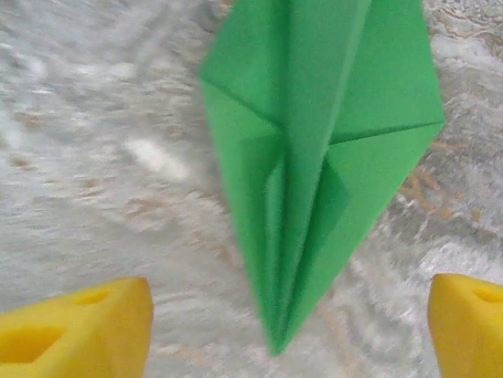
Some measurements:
> Measure how far the paper plane is from the gripper's fingertips. (Unit: centimeters)
9.3 centimeters
